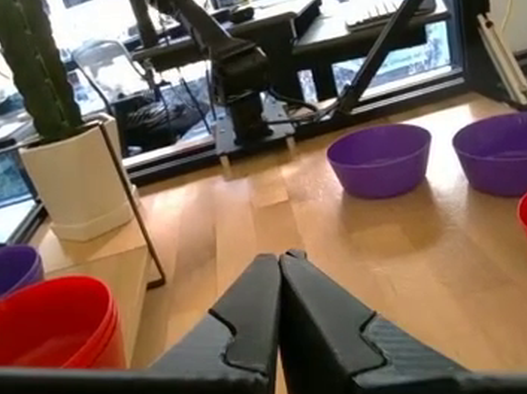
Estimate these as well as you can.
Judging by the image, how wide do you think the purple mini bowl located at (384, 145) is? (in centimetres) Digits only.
11.3
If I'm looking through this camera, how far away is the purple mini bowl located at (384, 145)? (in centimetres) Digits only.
60.3
